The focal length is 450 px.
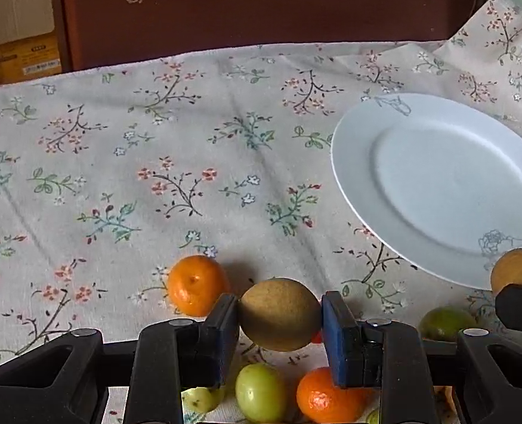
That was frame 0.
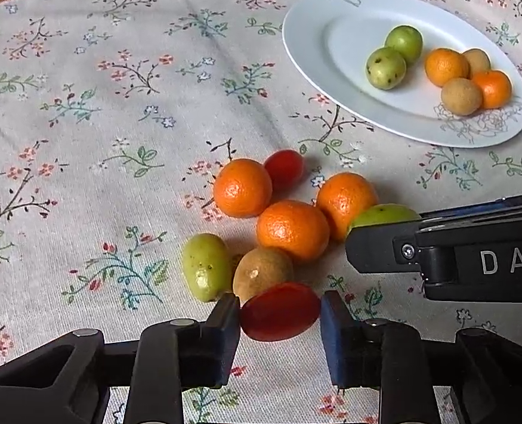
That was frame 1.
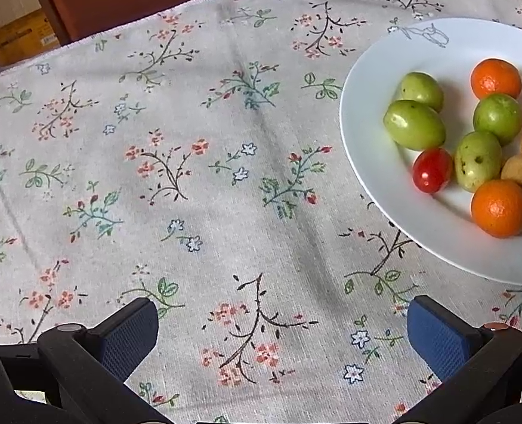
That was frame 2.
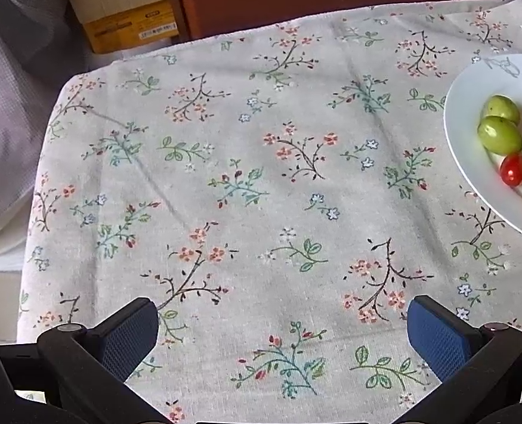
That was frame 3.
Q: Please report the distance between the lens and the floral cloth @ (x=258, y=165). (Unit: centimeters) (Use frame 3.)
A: 32.0 cm.
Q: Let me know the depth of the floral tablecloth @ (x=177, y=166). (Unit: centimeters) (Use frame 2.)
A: 26.3 cm.
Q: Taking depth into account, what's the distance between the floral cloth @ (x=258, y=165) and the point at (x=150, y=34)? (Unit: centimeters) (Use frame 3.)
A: 33.6 cm.
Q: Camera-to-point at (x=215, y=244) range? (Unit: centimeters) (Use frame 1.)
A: 19.5 cm.
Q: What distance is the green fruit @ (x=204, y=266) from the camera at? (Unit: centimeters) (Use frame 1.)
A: 18.9 cm.
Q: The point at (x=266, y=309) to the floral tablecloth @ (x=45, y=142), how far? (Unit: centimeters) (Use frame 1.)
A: 18.3 cm.
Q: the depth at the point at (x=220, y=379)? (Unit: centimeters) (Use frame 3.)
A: 23.9 cm.
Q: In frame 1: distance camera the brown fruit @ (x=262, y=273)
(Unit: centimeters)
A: 18.4 cm.
